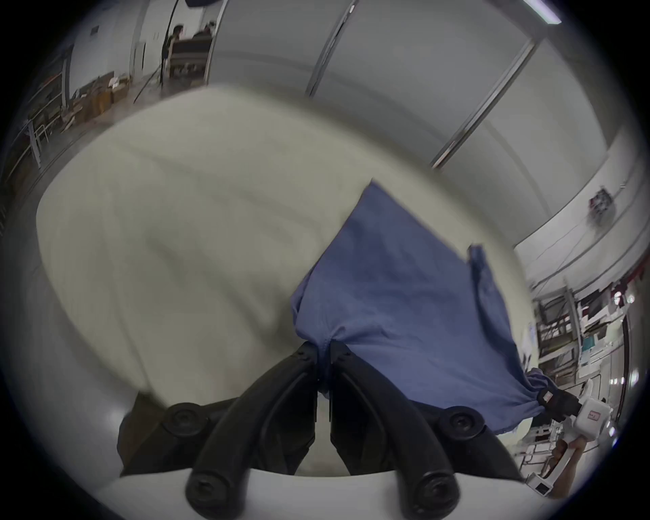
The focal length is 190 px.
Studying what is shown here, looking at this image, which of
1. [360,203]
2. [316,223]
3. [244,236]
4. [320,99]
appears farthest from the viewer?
[320,99]

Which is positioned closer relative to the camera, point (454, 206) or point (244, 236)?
point (244, 236)

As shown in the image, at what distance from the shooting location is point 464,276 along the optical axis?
40.1 cm

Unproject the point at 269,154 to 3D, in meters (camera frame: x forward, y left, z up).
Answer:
(0.357, 0.118, 0.226)

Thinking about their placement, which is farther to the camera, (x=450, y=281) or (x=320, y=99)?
(x=320, y=99)

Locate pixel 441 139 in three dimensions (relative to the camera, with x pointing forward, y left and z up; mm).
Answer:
(963, -782, 814)

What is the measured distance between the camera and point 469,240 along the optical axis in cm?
51.8

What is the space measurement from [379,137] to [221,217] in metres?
0.729

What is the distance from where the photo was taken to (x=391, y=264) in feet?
0.945

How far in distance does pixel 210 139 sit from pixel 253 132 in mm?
107

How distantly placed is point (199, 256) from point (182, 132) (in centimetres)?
35.8

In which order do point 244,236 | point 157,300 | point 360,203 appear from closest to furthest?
point 157,300, point 244,236, point 360,203

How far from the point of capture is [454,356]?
0.257 meters

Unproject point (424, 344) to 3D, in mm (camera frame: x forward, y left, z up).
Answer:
(247, -149, -126)

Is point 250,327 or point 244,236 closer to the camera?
point 250,327

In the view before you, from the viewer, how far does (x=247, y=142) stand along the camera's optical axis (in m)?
0.355

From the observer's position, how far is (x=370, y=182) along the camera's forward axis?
42.5 cm

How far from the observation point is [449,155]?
1.018 metres

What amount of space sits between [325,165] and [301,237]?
0.217 meters

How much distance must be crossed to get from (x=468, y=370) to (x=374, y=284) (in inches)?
10.19

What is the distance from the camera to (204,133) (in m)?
0.325

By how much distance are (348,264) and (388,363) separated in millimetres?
147

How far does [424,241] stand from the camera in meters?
0.388
